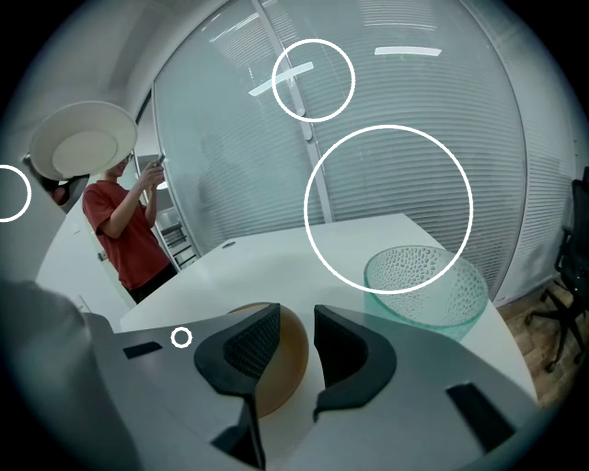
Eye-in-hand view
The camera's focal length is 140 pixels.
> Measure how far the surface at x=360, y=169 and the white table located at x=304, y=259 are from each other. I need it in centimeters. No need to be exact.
39
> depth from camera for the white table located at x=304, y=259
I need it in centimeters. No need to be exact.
31
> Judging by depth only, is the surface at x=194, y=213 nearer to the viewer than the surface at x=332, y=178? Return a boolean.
false
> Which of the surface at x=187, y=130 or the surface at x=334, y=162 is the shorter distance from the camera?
surface at x=334, y=162
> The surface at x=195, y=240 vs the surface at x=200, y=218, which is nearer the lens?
surface at x=200, y=218
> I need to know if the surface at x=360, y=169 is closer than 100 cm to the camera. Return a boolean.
true
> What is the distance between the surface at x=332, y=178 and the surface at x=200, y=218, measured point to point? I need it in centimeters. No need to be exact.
90
